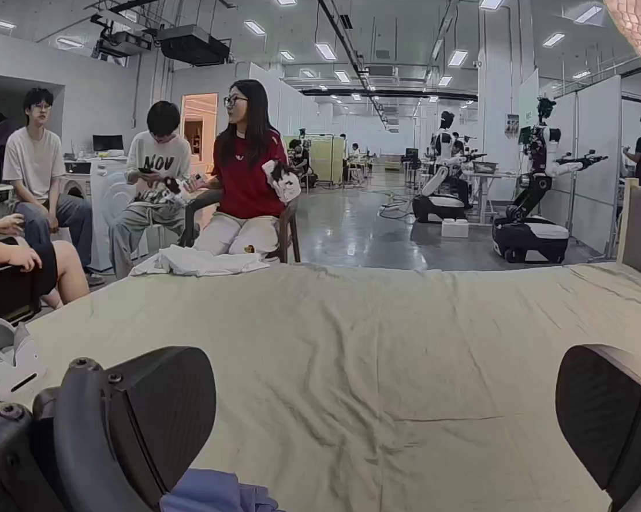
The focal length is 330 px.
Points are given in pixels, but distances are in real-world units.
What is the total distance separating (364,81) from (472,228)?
5.356 metres

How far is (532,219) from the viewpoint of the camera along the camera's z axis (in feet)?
8.812

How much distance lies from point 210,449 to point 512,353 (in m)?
0.633

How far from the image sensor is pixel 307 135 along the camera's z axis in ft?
24.466

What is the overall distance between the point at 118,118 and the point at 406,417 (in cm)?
850.9

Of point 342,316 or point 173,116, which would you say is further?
point 173,116

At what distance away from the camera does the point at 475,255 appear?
9.526 ft

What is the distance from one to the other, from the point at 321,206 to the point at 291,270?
15.152 feet

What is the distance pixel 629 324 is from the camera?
0.618 m

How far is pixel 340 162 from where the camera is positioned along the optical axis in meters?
7.363

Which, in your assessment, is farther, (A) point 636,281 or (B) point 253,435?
(A) point 636,281

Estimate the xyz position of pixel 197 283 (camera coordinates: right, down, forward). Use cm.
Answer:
(-42.4, 10.5, 110.2)

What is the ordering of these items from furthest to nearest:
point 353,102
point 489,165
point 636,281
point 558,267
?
point 353,102 > point 489,165 > point 558,267 > point 636,281

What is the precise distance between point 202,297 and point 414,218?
13.205 feet

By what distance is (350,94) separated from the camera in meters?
7.313

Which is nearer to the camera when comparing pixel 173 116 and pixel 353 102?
pixel 173 116

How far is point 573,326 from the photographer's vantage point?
27.15 inches

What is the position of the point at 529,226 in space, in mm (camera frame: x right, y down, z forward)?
(1820, -203, 2473)

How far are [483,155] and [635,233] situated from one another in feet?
11.864

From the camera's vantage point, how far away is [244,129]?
151.8 cm

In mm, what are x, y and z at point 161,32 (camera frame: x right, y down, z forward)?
(-3699, -4489, 5461)

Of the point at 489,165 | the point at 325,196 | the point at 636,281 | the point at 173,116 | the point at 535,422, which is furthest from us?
the point at 325,196

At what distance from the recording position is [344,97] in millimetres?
7405
